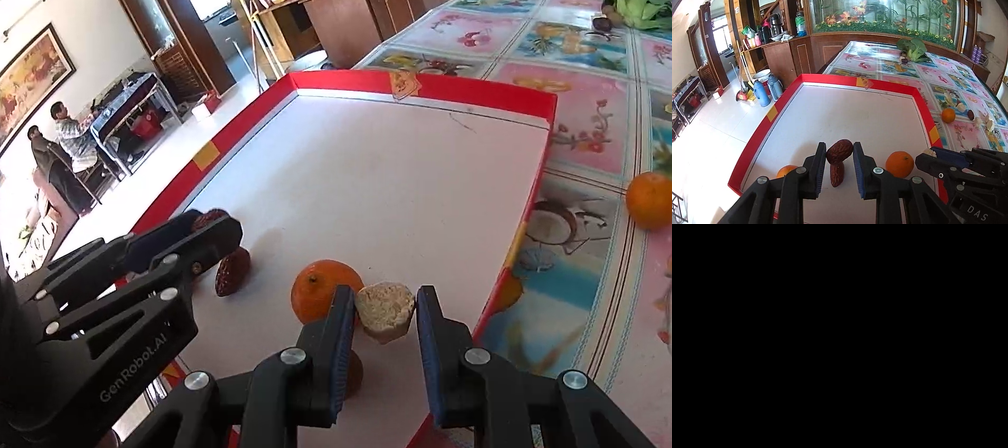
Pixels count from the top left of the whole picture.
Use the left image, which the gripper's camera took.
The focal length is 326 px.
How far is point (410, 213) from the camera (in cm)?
17.6
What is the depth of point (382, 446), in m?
0.102
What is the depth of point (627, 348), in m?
0.099
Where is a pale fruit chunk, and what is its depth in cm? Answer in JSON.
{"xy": [386, 309], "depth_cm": 11.1}
